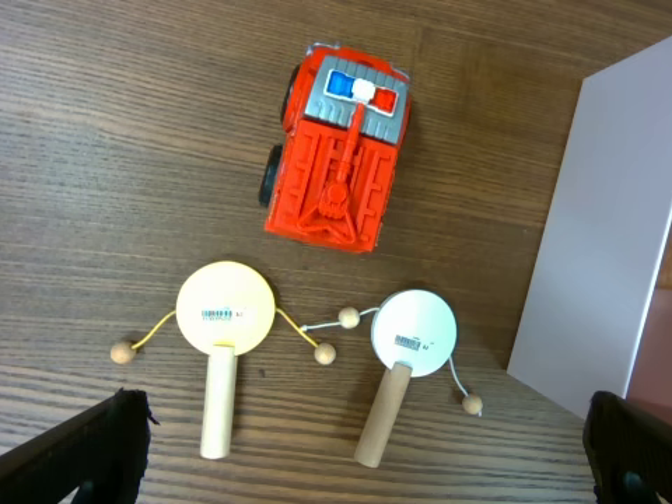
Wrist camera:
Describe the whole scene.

A red toy vehicle with a grey roof and two small rattle drums with wooden handles lie on a brown wood-grain surface. Part of a white and reddish-brown object shows at the right edge, and dark gripper fingers show at the lower corners.

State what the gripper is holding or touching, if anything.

The gripper isn't holding anything; its fingers are open.

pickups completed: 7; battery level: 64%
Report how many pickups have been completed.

7 pickups have been completed.

The gripper should point straight at the toy truck at column 339, row 144. How far must it move in each in-plane direction, in cm?

1.2 cm left, 3.0 cm up

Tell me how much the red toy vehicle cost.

I can't tell what the toy vehicle cost from the photo.

